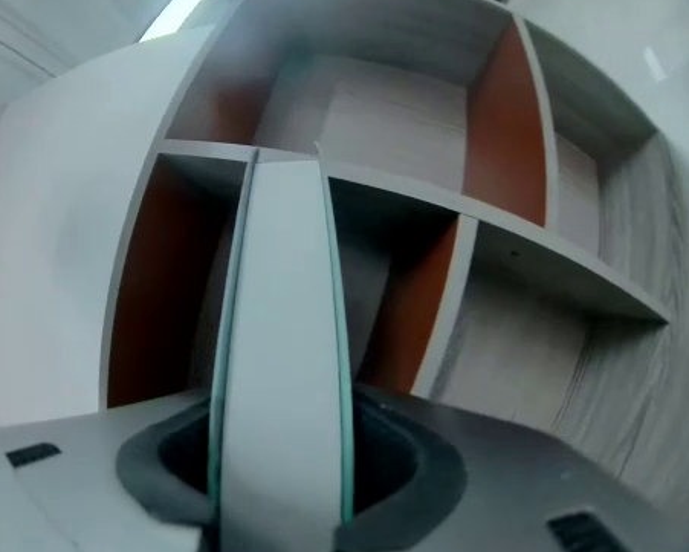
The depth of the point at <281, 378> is 8.5 cm.
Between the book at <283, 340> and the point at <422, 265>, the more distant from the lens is the point at <422, 265>.
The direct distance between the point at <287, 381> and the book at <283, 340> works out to 1.7 cm.
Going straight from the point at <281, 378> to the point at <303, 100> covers 31.2 cm.
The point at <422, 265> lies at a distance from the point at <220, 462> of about 16.1 cm.
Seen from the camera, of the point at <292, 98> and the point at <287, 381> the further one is the point at <292, 98>.
